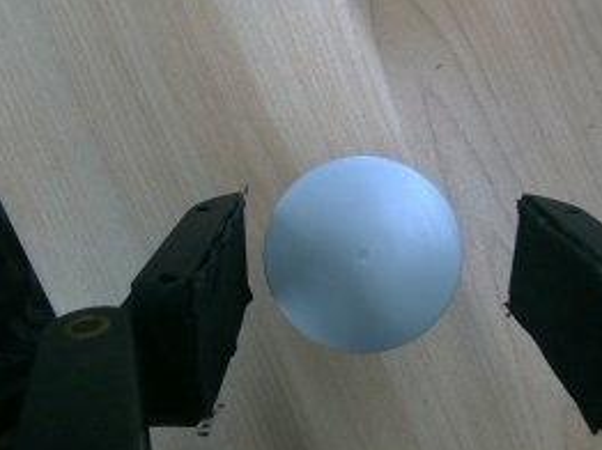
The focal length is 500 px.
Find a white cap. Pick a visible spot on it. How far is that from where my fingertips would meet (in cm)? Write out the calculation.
Where the fingertips would meet: at (376, 226), depth ≈ 11.2 cm
White cap: at (364, 246), depth ≈ 10.3 cm
Ahead = object depth − fingertip depth = 10.3 − 11.2 = -0.9 cm
Right of the fingertips ≈ -0.3 cm
Down from the fingertips ≈ 0.4 cm
Straight-line distance = √(ahead² + right² + down²) = √((-0.9)² + (-0.3)² + 0.4²) = 1.0 cm
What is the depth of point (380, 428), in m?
0.156
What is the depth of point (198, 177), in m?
0.152
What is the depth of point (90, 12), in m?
0.151
